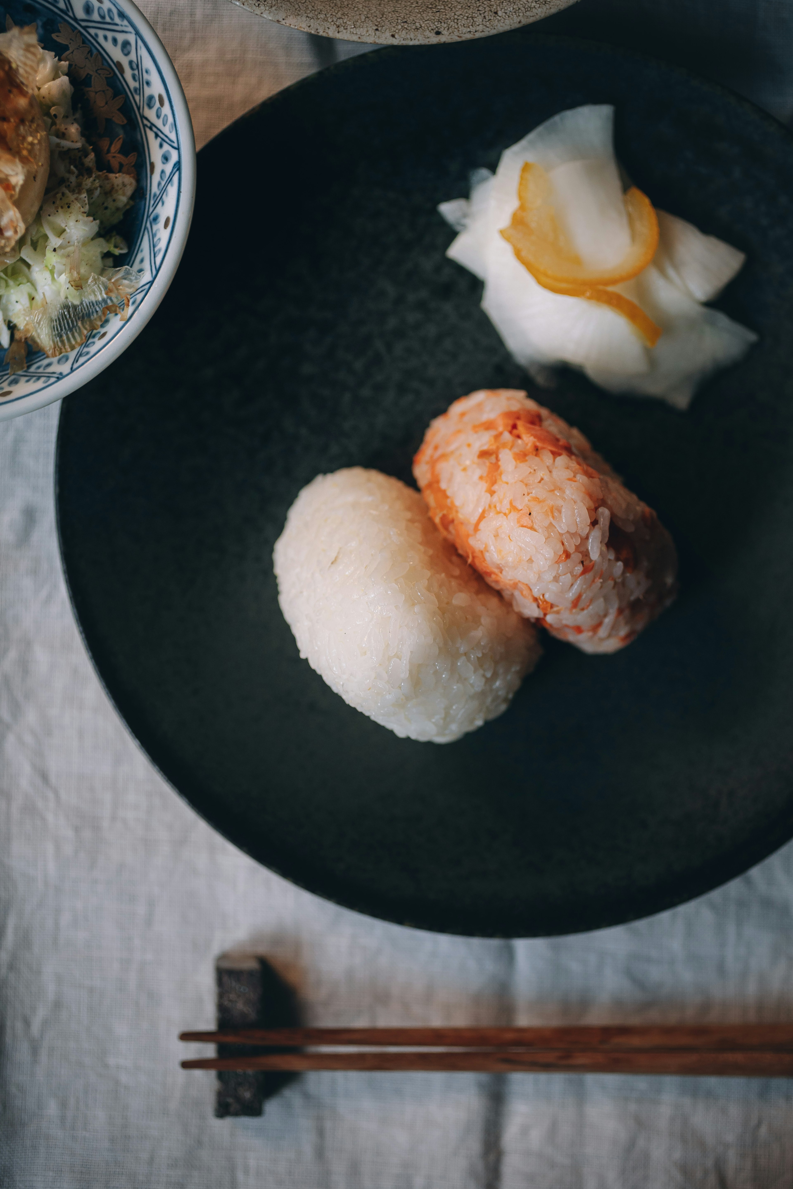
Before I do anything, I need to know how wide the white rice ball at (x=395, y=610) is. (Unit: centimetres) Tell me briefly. Around 4.8 cm, I'd say.
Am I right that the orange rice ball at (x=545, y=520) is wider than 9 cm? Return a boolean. False
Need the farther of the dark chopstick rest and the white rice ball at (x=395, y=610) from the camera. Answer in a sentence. The farther one is the dark chopstick rest.
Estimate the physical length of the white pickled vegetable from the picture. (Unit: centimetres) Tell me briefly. 8.7 cm, roughly.
